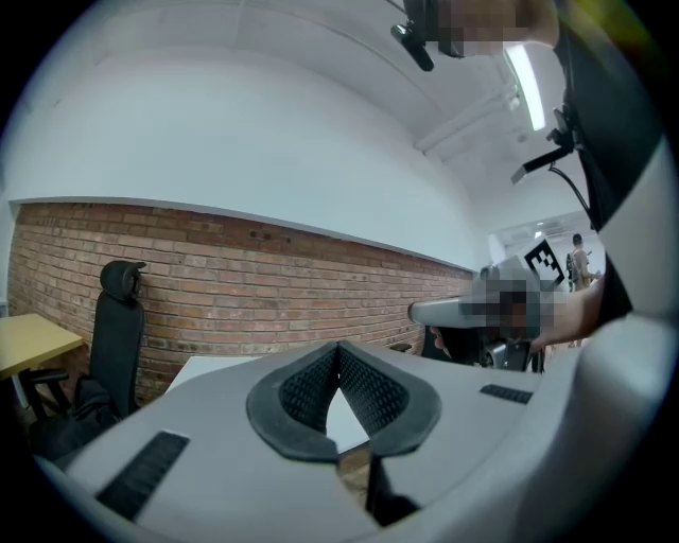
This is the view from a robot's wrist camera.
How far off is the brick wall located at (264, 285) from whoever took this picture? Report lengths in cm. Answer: 75.5 cm
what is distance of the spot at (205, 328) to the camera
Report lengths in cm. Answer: 58.2 cm
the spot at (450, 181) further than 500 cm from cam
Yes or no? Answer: no
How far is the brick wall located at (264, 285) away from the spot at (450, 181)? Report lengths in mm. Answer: 2967 mm
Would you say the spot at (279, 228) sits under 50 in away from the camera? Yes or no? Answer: yes
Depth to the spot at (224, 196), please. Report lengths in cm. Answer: 56.7 cm
